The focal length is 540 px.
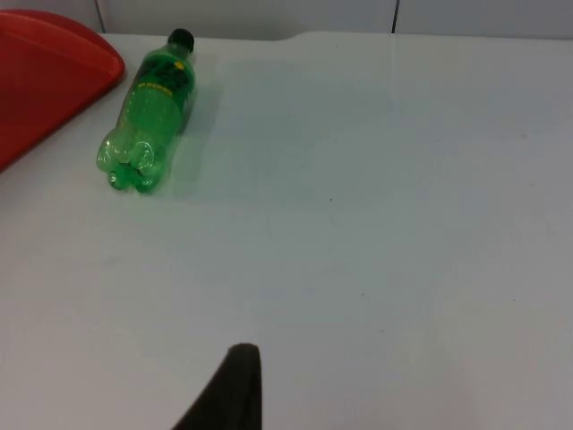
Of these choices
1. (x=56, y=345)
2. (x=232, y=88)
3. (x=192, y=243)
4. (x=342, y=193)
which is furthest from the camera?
(x=232, y=88)

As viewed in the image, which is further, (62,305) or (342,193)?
(342,193)

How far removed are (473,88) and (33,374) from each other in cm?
54.2

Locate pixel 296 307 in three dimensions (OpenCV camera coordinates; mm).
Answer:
(9, 63, 447)

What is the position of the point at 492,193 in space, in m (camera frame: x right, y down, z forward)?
(0.200, -0.036, 0.531)

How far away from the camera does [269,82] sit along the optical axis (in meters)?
0.66

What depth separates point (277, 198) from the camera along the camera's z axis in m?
0.53

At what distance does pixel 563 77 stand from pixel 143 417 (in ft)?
1.95

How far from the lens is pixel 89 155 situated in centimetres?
57.3

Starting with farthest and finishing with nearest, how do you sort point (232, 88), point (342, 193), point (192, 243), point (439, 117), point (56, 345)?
point (232, 88), point (439, 117), point (342, 193), point (192, 243), point (56, 345)

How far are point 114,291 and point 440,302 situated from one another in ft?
0.89

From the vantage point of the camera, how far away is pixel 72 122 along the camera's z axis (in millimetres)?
609

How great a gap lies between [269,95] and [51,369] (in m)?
0.38

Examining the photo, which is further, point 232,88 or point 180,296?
point 232,88

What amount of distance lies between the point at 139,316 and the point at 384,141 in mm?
311

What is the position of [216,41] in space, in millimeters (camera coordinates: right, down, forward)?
(-90, -247, 715)

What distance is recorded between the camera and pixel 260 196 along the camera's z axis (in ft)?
1.74

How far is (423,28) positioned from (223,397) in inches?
28.03

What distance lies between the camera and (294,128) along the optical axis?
23.54 inches

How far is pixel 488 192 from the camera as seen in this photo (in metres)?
0.53

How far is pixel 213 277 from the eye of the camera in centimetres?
46.8

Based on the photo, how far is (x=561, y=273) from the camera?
0.47 m

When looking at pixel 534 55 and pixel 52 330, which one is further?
pixel 534 55
